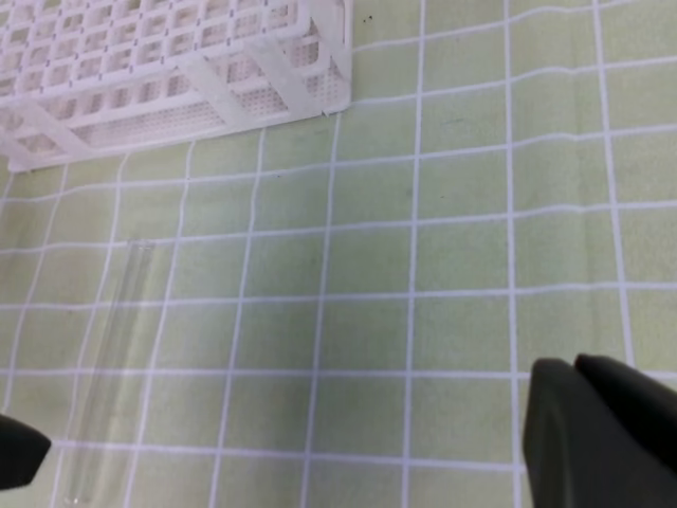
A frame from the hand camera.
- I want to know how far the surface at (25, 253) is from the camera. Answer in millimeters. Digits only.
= 417
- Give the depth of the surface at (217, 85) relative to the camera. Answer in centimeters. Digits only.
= 35.5
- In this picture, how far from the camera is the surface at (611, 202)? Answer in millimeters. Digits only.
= 302
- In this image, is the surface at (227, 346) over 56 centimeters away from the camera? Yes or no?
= No.
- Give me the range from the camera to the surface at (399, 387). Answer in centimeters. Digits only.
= 30.5
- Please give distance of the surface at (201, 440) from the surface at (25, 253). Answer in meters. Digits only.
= 0.184
